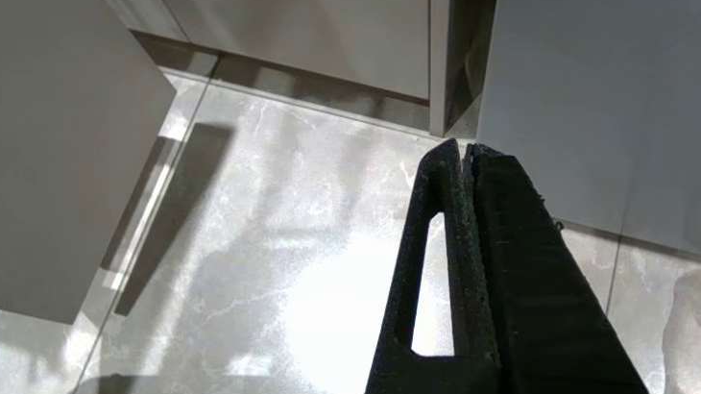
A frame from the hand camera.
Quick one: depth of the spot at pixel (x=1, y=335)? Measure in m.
About 0.835m.

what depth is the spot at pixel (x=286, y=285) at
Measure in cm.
About 81.6cm.

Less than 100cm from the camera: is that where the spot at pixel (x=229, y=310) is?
Yes.

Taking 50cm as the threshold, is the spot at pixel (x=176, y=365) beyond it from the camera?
Yes.

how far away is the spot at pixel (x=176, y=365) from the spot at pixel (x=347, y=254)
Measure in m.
About 0.252m.

